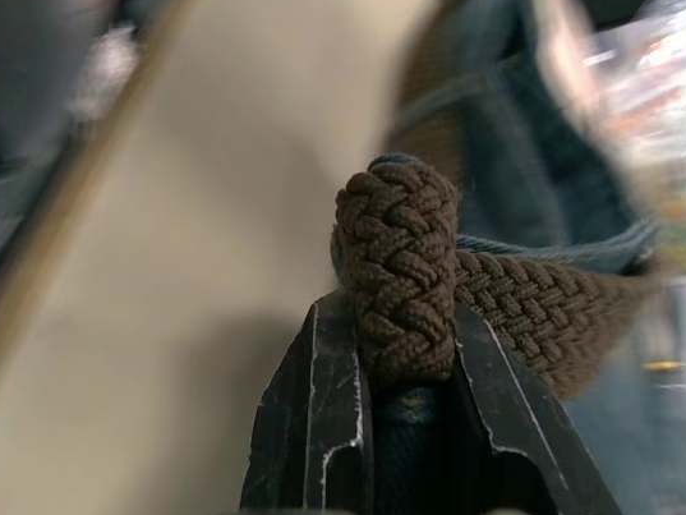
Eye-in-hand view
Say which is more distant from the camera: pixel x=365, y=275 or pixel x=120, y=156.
pixel x=120, y=156
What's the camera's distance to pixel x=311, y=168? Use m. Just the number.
0.155
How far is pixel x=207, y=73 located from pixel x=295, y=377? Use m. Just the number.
0.099
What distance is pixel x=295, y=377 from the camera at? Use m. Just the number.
0.068
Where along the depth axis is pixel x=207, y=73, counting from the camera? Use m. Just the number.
0.136
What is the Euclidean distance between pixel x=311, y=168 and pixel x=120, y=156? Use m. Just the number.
0.060
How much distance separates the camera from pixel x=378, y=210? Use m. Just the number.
0.079
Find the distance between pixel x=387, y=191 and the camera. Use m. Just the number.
0.080
